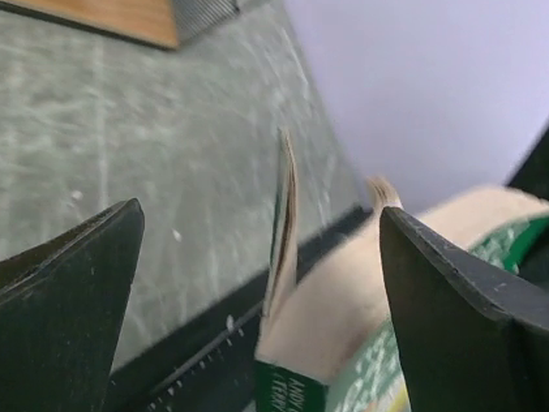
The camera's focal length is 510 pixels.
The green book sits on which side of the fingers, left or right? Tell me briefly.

Confirmed: right.

